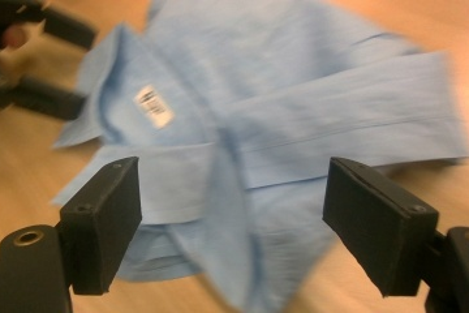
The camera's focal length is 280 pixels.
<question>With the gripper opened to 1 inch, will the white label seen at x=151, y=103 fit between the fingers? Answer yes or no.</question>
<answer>Yes.</answer>
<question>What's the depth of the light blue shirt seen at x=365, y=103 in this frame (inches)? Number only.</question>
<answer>6.7</answer>
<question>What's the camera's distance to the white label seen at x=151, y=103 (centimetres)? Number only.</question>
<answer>20.2</answer>
